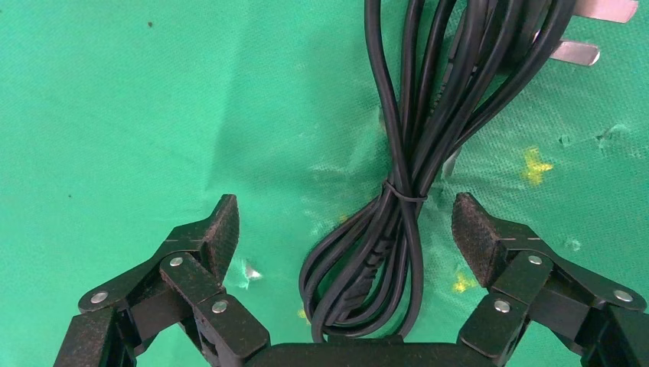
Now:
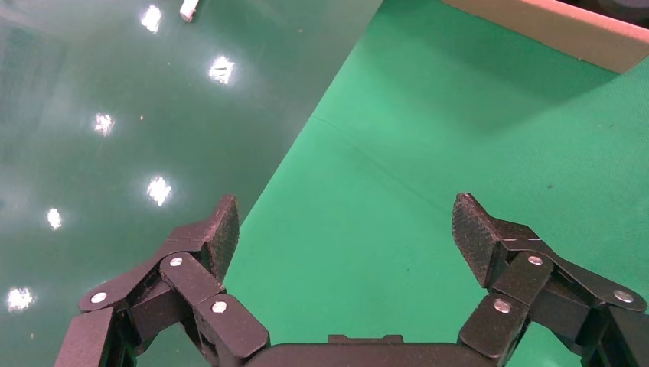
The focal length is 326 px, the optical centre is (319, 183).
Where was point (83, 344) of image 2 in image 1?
on the gripper
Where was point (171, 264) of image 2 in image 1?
on the gripper
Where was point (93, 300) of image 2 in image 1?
on the gripper
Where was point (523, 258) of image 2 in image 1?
on the gripper
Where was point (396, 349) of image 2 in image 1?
on the gripper
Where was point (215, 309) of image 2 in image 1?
on the gripper
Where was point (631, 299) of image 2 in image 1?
on the gripper
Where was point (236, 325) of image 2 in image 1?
on the gripper
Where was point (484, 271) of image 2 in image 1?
on the gripper
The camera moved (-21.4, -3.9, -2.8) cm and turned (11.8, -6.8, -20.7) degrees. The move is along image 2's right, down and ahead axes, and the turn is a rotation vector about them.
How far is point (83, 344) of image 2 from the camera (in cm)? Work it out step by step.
Match in image 1: it moves with the camera, so can't triangulate
Depth by eye ~ 7.6 cm
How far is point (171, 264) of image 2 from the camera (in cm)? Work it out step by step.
Match in image 1: it moves with the camera, so can't triangulate
Depth by eye ~ 10.2 cm
